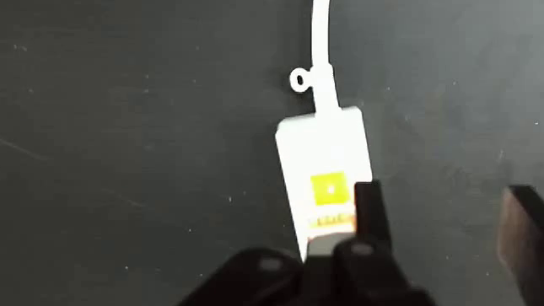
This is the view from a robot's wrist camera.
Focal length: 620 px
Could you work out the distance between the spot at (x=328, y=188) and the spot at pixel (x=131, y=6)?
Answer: ~6.2 inches.
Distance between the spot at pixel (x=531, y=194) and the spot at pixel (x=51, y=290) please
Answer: ~14.0 inches.
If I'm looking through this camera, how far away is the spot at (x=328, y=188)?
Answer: ~14.1 inches.
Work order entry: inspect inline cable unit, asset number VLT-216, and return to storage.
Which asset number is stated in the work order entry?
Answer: VLT-216
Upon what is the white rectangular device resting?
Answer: A dark, speckled surface
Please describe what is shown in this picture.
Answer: A white rectangular device with a yellow square on its face and a white cable attached lies on a dark surface, with the black parts of a gripper visible at the bottom.
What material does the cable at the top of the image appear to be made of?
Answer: Smooth plastic or rubber
